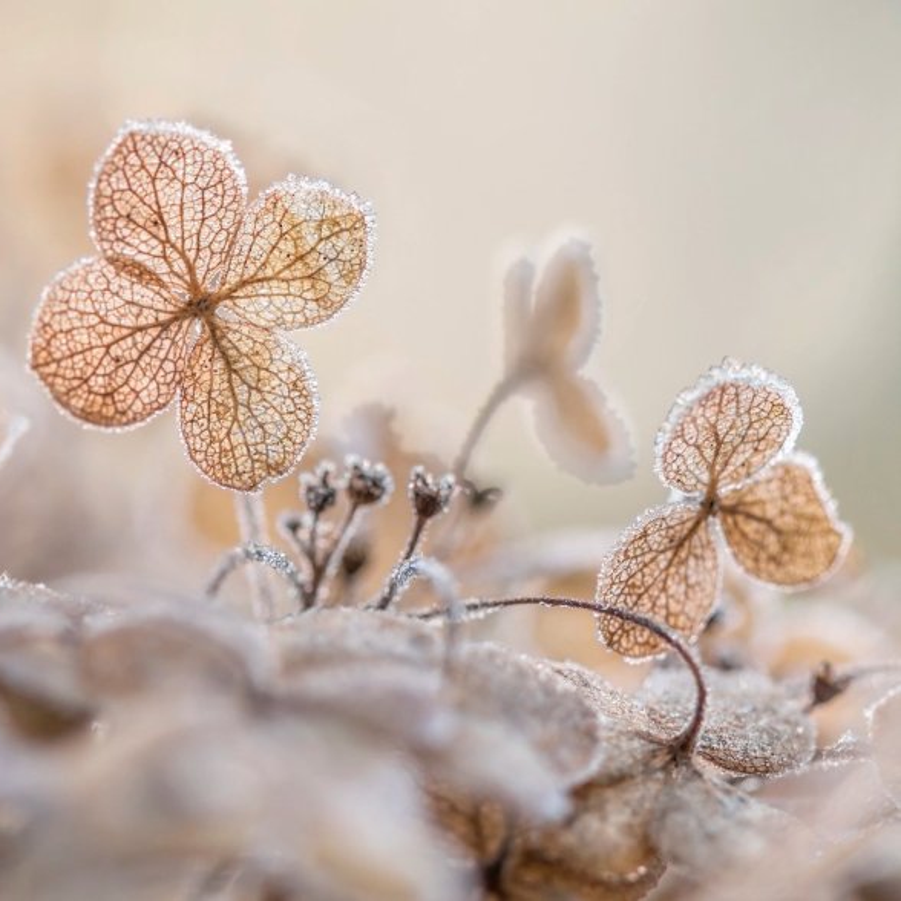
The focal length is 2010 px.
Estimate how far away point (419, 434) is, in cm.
19.9
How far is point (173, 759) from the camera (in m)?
0.122
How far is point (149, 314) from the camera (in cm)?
15.3
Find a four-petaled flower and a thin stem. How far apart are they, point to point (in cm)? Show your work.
Four-petaled flower: at (199, 301), depth ≈ 15.3 cm
Thin stem: at (624, 615), depth ≈ 14.9 cm
Offset across the image ≈ 3.9 cm
Depth offset = 15.3 − 14.9 = 0.4 cm
Total distance = √(offset across the image² + depth offset²) = √(3.9² + 0.4²) = 3.9 cm
